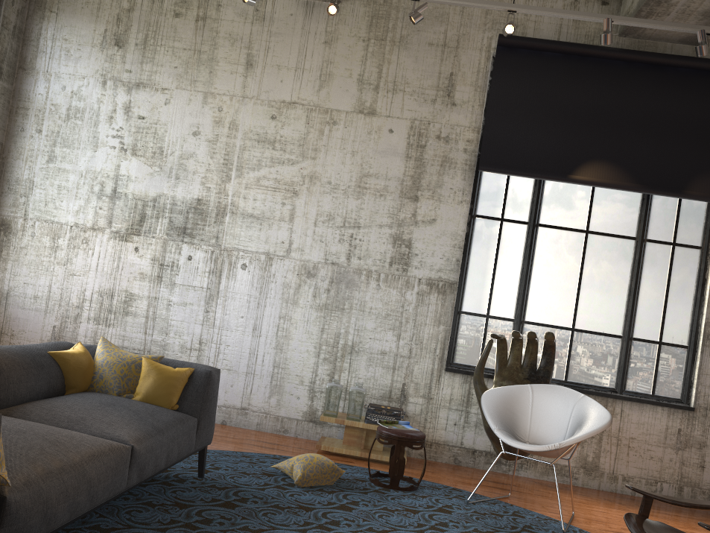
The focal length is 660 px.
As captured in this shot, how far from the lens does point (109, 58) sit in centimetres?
737

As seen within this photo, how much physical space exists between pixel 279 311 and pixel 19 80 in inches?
154

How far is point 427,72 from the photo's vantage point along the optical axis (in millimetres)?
7130

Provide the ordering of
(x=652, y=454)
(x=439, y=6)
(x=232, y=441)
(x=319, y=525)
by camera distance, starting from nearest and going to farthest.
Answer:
(x=319, y=525) → (x=232, y=441) → (x=652, y=454) → (x=439, y=6)

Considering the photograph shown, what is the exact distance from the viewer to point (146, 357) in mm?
4479

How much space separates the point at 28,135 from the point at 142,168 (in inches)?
53.7

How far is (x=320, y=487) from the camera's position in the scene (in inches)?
197

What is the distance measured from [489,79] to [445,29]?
714 mm

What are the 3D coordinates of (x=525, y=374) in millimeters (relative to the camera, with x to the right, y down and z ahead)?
(1639, 1039, 6330)

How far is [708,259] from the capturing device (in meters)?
6.84

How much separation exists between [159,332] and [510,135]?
4286mm

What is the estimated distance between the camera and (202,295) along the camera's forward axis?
7.07 metres

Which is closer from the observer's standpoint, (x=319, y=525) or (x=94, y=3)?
(x=319, y=525)

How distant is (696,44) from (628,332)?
9.97 feet

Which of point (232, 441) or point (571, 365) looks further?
point (571, 365)

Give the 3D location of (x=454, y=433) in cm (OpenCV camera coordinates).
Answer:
(103, 173, 678)

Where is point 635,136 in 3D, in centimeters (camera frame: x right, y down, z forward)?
(290, -134, 691)

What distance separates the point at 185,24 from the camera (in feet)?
24.1

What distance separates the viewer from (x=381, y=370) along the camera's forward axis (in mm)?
6881

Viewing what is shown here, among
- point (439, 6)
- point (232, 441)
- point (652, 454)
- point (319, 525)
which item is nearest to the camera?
point (319, 525)

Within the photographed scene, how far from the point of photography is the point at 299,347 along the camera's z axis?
22.8 feet

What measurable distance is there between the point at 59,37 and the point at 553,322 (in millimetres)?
6244
